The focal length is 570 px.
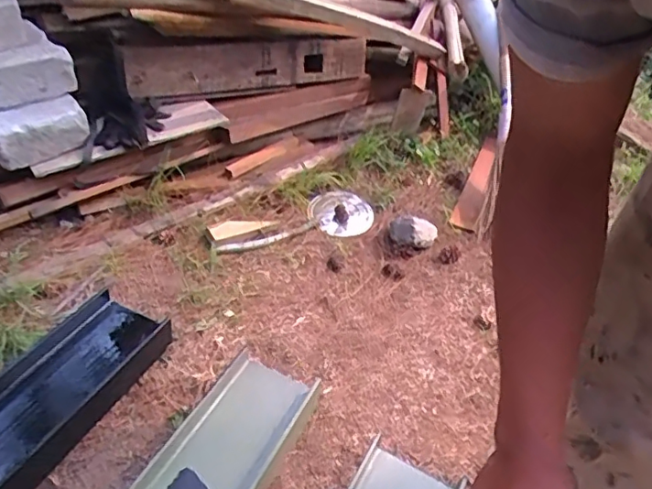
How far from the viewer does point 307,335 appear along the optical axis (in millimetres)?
1217

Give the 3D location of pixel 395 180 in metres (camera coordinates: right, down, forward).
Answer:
(0.208, -0.192, 1.708)

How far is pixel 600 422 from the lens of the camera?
24.89 inches

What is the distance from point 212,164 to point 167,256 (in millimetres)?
346

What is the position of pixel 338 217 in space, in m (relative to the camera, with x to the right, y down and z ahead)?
(0.034, -0.074, 1.556)

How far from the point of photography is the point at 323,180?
1641 mm

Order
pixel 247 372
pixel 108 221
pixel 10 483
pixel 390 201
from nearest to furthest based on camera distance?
pixel 10 483
pixel 247 372
pixel 108 221
pixel 390 201

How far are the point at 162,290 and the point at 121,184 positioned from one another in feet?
1.037

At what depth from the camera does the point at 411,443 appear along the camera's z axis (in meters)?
1.039

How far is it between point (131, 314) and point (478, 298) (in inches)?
31.14

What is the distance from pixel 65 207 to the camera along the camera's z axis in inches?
52.48

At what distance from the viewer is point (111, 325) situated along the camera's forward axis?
1.044 m

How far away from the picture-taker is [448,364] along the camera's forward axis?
1203 mm

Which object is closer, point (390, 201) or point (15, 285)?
point (15, 285)

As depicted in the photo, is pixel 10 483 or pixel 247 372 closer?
pixel 10 483

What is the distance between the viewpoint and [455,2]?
85.30 inches

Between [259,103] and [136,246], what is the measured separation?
0.545 m

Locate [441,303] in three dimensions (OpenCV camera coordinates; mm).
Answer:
(274, 140, 1341)

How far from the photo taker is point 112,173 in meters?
1.370

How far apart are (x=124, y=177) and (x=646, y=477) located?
1.215 m

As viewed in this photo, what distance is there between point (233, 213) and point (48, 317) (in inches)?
20.25

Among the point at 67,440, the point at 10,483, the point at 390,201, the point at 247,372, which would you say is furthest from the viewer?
the point at 390,201

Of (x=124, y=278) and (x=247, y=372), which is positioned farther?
(x=124, y=278)
